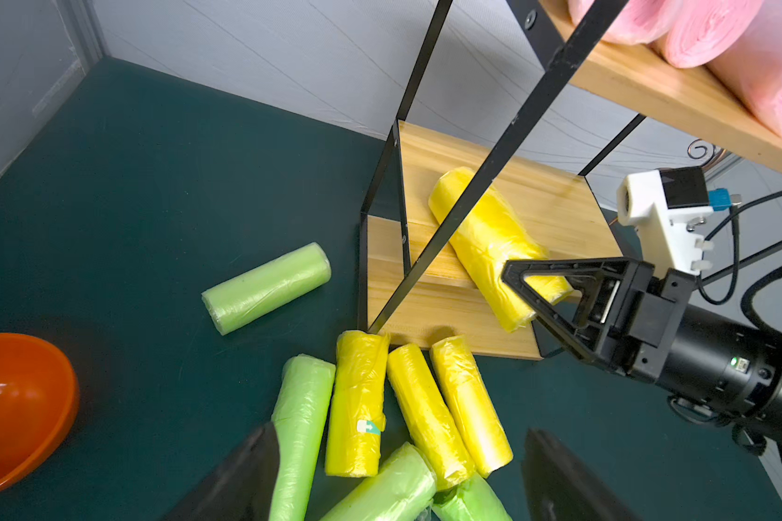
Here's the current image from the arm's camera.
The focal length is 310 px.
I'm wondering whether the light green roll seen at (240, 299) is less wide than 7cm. Yes.
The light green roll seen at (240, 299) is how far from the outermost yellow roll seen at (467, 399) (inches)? 10.6
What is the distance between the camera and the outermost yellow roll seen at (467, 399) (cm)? 35.7
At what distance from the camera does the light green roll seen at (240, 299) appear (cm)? 33.2
